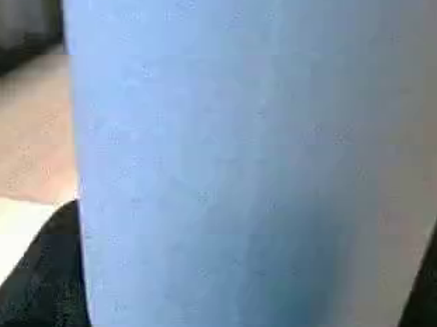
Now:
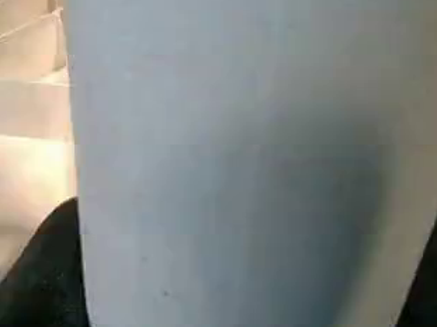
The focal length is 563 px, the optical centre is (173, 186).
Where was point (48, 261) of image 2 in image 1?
on the gripper
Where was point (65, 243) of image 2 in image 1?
on the gripper
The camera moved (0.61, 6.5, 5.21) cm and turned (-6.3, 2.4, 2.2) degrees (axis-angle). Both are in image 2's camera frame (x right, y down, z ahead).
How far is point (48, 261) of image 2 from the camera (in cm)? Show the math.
Same point in image 1: it moves with the camera, so can't triangulate
Depth ≈ 7.7 cm
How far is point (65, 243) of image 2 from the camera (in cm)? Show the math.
Same point in image 1: it moves with the camera, so can't triangulate
Depth ≈ 8.1 cm
